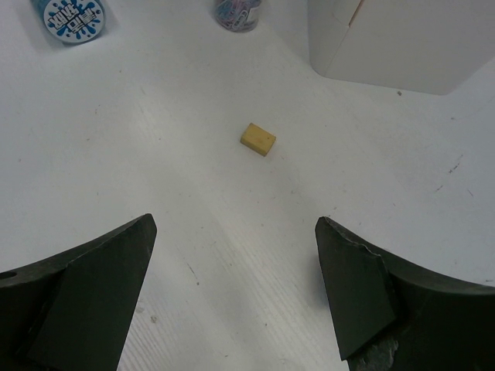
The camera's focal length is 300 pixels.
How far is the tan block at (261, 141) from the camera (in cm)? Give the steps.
Physical span ≈ 3.2 cm
Edge pixels: (245, 132), (271, 147)
Span in the image = sqrt((271 - 245)^2 + (147 - 132)^2) = 30 px
Distance from the camera = focal length * physical span / span in the image = 300 * 3.2 / 30 = 32.0 cm
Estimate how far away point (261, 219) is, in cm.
30.5
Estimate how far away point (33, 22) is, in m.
0.345
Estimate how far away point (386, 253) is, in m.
0.099
